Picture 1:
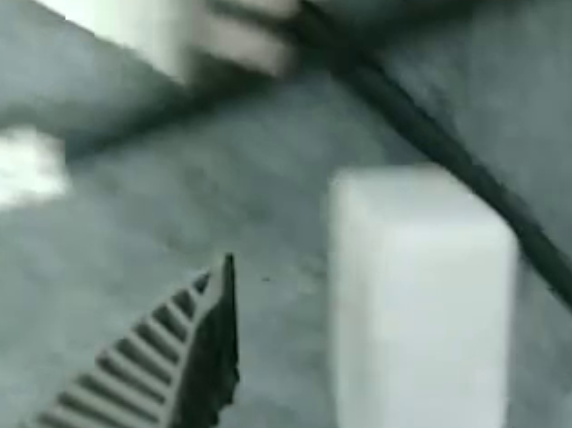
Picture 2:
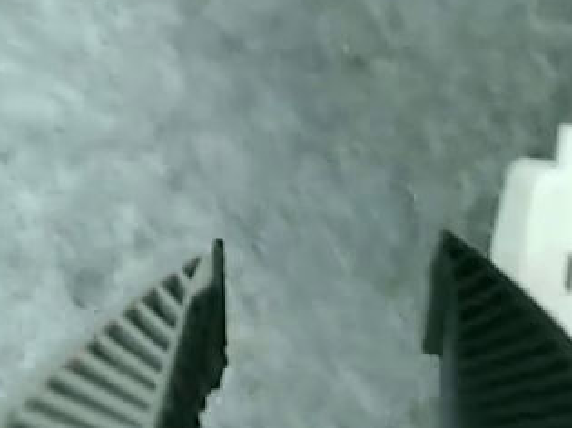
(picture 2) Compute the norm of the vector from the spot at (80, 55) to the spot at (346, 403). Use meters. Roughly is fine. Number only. 0.09
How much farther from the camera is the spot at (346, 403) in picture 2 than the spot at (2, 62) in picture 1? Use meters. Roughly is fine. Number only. 0.04
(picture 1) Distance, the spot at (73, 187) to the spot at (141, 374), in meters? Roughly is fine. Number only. 0.05
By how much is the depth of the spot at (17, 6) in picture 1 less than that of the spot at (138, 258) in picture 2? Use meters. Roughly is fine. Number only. 0.04
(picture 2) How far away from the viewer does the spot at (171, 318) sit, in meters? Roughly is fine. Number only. 0.11
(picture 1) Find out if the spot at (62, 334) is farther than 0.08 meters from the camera yes
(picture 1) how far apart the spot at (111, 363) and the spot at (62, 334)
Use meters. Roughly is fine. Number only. 0.06
